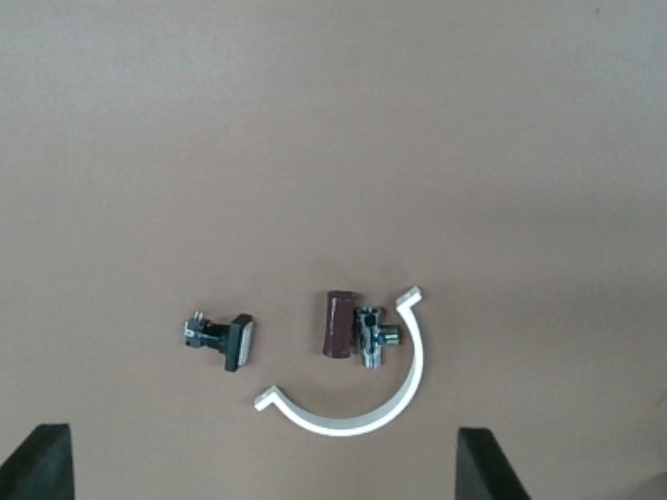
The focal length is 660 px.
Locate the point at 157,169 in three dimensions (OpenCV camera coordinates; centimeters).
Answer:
(-17.1, -7.9, 62.5)

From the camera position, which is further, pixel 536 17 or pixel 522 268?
pixel 522 268

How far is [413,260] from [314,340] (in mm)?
128

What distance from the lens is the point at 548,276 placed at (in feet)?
2.112

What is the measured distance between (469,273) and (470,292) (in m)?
0.019

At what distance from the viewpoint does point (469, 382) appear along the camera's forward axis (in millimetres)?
666

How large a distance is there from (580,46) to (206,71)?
1.140ft

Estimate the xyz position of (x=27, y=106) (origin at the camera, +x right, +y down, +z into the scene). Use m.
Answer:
(-0.297, -0.139, 0.613)

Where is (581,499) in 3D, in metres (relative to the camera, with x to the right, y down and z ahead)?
(0.254, 0.255, 0.691)

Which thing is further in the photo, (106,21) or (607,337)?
(607,337)

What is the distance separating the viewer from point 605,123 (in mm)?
613

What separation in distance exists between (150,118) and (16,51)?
144mm

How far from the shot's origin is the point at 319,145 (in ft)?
2.032

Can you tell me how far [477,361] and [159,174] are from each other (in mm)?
364

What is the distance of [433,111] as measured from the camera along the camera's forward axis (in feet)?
2.007

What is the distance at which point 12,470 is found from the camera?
0.414 ft

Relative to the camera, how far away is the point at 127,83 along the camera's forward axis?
60.8cm

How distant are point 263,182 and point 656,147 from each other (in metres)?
0.371

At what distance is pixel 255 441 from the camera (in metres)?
0.681

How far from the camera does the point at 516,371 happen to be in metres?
0.663
